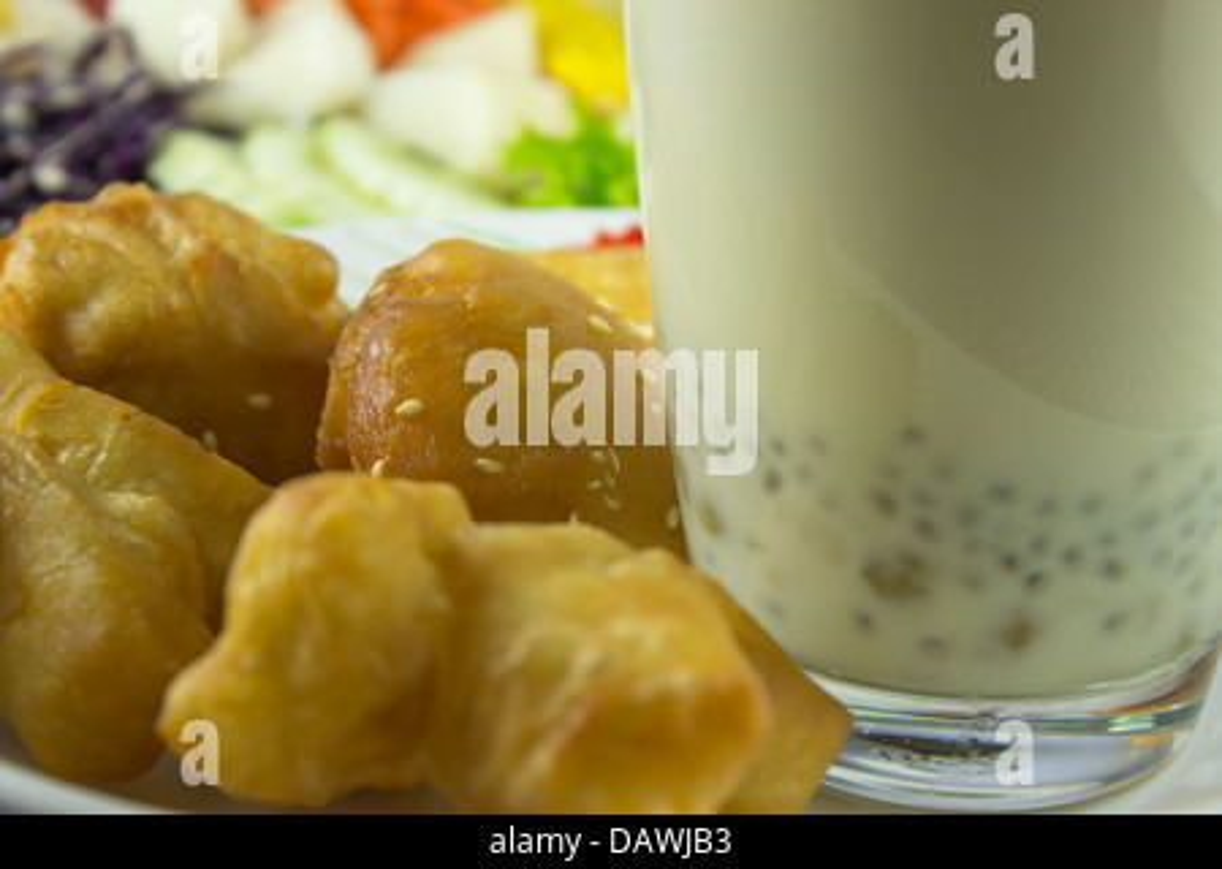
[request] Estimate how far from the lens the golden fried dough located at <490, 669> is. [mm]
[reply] 301mm or so.
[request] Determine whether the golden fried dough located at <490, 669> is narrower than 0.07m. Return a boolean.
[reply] true
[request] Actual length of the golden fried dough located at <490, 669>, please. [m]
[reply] Maybe 0.07m.
